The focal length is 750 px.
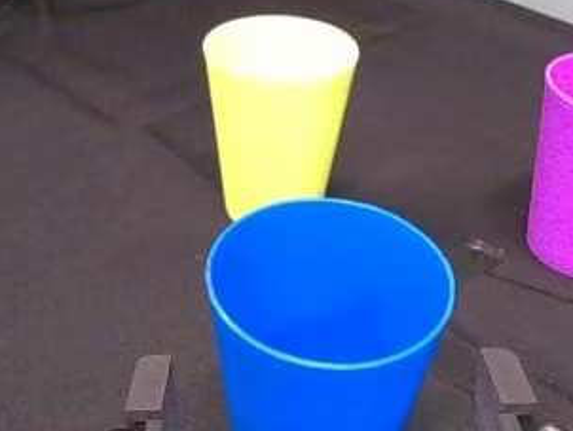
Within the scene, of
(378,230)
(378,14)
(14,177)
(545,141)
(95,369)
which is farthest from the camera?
(378,14)

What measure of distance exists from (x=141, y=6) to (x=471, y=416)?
15.25 inches

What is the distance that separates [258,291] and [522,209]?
184 millimetres

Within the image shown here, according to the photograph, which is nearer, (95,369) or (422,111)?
(95,369)

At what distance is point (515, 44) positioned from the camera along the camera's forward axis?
51.2 cm

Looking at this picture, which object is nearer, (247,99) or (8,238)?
(247,99)

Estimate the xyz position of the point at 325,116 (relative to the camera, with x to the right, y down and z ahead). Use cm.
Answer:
(1.5, -3.9, 29.4)

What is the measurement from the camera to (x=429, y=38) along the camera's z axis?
1.687 feet

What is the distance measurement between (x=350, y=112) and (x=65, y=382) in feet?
0.746

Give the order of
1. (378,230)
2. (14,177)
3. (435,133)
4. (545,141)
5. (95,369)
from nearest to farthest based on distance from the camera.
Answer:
(378,230) < (95,369) < (545,141) < (14,177) < (435,133)

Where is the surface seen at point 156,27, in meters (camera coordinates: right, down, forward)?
(-0.090, -0.130, 0.506)

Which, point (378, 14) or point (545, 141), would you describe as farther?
point (378, 14)

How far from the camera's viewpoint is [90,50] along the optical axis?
0.473 metres

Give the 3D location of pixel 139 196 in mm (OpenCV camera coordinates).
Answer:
(-69, -9, 352)

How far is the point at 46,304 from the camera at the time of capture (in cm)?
29.4

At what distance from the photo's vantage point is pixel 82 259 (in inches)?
12.38

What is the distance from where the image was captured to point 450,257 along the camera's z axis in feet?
1.075

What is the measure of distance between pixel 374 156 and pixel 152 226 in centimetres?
12.5

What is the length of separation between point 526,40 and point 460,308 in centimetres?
28.6

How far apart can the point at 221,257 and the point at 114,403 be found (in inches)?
3.43

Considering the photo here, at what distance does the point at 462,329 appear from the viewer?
29.4cm

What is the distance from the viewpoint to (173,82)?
17.43 inches

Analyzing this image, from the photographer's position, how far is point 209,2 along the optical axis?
1.792 ft
